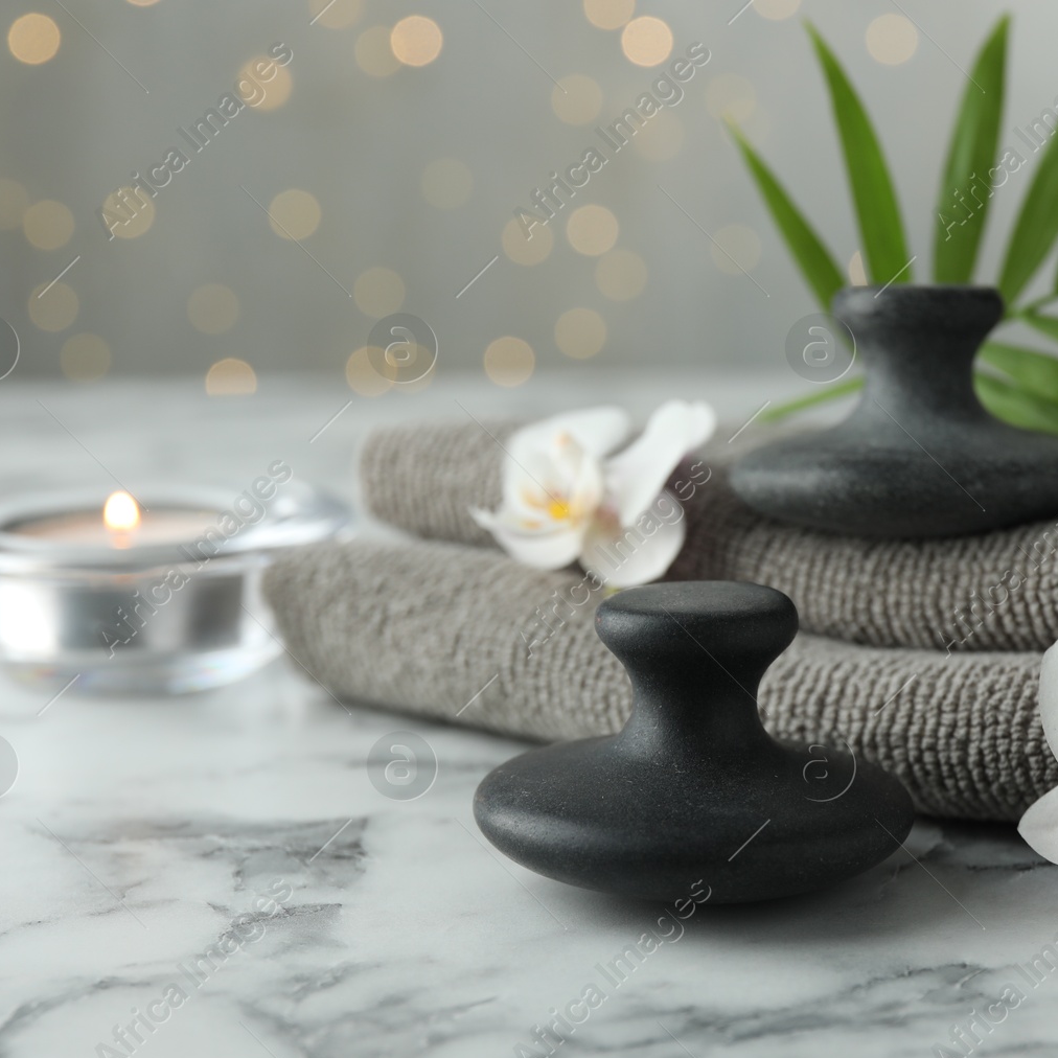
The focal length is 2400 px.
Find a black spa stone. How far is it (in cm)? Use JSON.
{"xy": [694, 768], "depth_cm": 40.1}
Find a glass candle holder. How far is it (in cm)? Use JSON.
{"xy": [117, 580], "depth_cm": 52.3}
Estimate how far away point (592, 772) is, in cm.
40.6
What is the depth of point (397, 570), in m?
0.53
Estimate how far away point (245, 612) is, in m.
0.55
